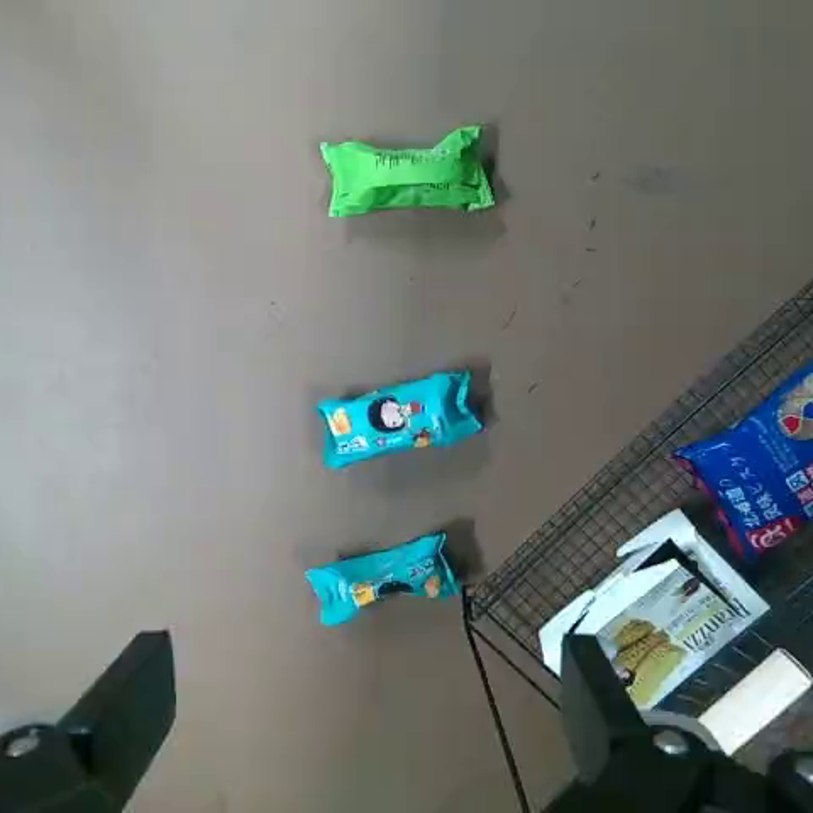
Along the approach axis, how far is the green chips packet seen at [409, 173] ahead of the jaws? 33.4 cm
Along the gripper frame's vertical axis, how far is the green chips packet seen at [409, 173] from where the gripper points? up 18.5 cm
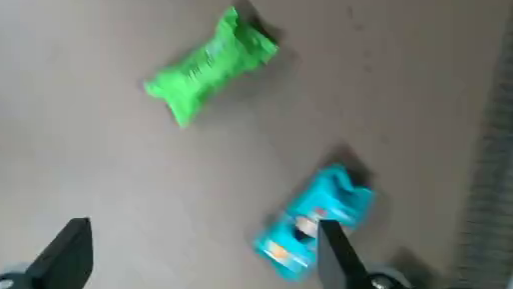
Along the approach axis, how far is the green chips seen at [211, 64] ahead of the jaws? 20.3 cm
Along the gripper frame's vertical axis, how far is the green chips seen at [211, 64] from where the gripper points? up 5.3 cm
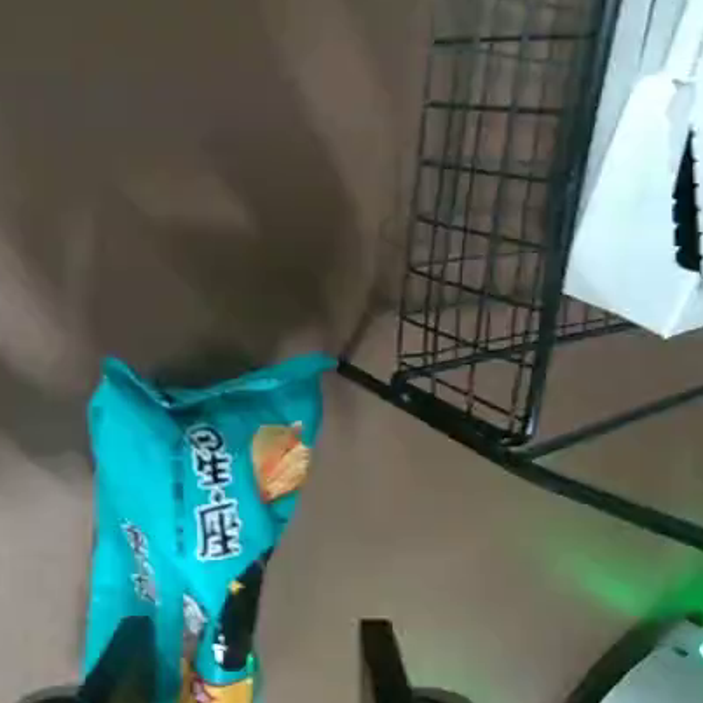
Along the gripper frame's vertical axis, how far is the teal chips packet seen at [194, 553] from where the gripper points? up 2.9 cm
